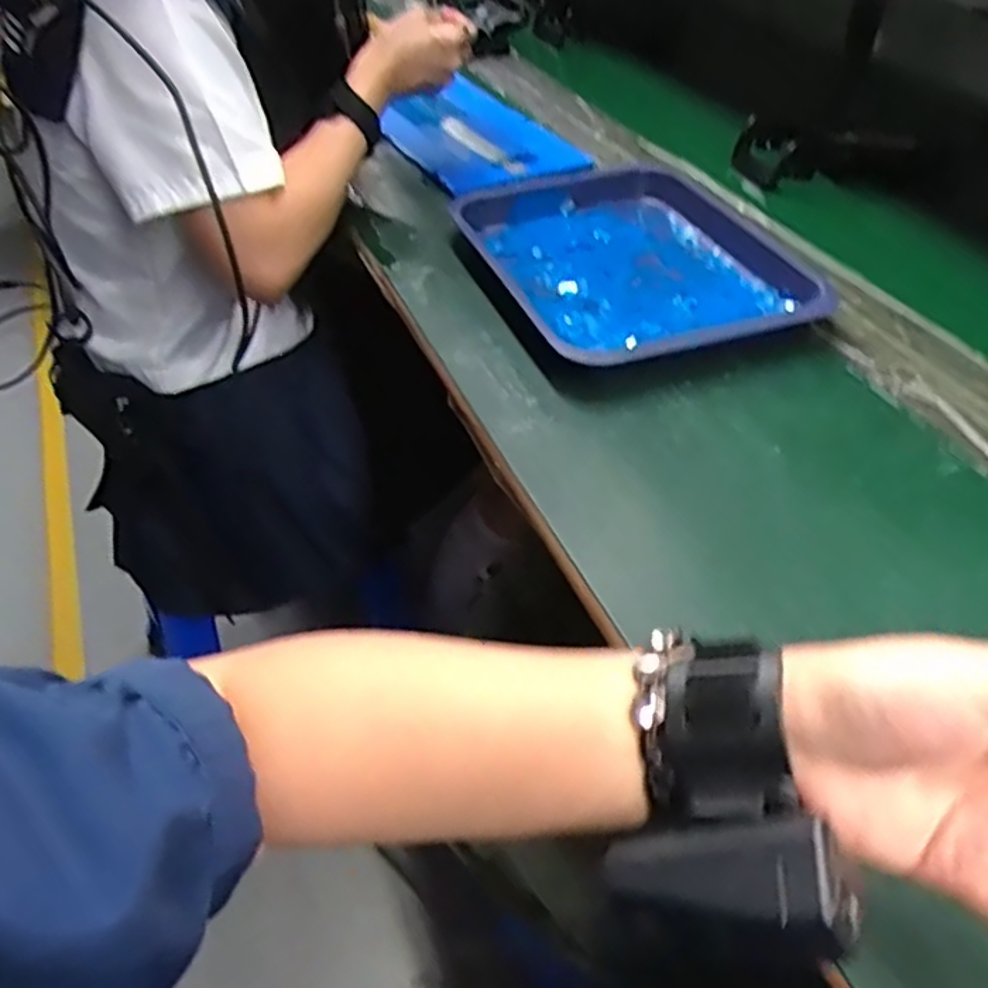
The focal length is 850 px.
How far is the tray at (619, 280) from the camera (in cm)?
64.0
